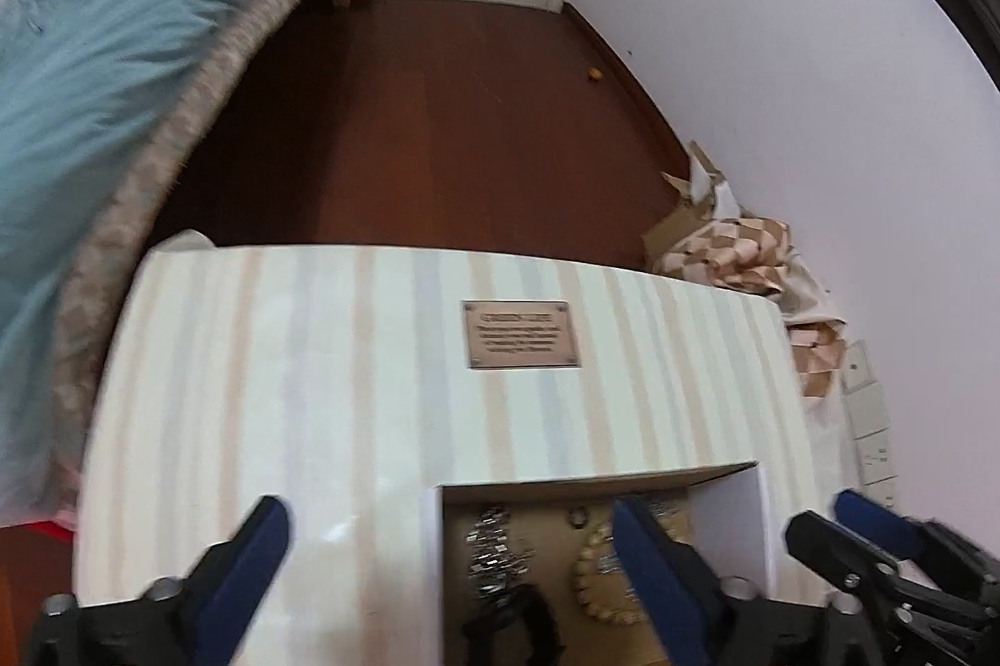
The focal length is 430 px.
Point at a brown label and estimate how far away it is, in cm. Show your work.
Pixel: (509, 334)
Endpoints: (466, 335), (573, 332)
Size in the image = sqrt((573 - 466)^2 + (335 - 332)^2) = 107 px
Physical size: about 7.3 cm
Distance = focal length * physical size / size in the image = 430 * 7.3 / 107 = 29.3 cm
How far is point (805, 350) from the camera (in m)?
0.547
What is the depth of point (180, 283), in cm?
26.7
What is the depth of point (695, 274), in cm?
59.7
